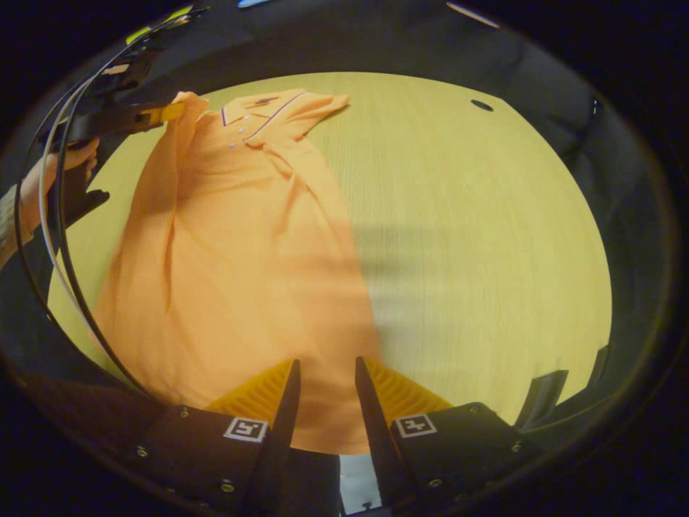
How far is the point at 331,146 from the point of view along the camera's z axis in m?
0.248

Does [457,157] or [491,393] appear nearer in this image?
[491,393]

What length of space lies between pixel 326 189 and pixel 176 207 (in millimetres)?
180

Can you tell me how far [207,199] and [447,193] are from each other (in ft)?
0.845

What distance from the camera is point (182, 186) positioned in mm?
227

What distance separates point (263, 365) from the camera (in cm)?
15.1

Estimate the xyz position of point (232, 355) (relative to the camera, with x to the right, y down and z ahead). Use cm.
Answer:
(-8.8, 8.9, 15.3)

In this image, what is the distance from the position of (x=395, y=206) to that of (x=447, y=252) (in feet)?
0.222

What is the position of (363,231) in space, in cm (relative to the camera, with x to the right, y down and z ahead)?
(1.7, -2.7, 19.9)

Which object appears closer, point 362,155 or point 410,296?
point 410,296

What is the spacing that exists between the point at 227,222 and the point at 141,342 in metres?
0.171

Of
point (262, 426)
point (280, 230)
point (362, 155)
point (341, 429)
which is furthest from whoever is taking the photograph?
point (362, 155)

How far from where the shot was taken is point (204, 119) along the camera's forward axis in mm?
299

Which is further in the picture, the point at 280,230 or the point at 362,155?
the point at 362,155

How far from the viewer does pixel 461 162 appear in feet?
0.774

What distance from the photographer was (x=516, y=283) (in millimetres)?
175

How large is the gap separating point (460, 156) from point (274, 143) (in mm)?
230

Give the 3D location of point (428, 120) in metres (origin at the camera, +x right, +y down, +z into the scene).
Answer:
(0.135, -0.243, 0.280)

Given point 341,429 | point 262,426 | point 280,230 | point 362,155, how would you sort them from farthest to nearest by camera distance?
point 362,155, point 280,230, point 341,429, point 262,426

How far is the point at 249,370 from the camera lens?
0.489 ft

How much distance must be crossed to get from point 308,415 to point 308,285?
120 millimetres

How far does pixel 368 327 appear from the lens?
0.167 m

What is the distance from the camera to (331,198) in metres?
0.206
